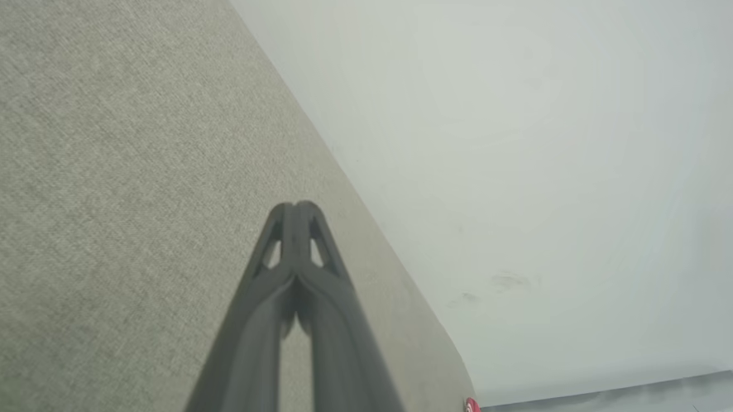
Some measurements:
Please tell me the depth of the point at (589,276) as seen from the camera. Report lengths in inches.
It's about 35.2 inches away.
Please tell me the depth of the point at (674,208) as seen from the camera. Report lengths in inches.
It's about 30.8 inches away.
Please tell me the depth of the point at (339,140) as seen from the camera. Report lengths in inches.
It's about 27.5 inches away.
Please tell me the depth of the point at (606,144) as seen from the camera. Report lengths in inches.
It's about 27.9 inches away.
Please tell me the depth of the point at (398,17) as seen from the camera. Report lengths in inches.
It's about 22.8 inches away.
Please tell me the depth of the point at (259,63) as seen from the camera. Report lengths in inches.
It's about 13.7 inches away.
